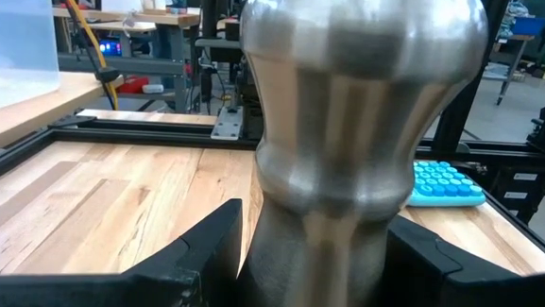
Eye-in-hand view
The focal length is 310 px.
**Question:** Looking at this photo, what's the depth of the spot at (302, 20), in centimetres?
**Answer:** Depth: 6cm.

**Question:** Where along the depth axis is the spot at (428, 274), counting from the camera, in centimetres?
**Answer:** Somewhere near 6cm.

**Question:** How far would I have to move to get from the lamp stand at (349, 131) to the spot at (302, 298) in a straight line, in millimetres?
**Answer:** The distance is about 39mm.

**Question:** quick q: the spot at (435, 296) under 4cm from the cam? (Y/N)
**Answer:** N.

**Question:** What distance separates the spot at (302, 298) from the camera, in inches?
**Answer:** 3in from the camera.

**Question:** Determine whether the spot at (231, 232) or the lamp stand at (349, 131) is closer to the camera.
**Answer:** The lamp stand at (349, 131), by the look of it.

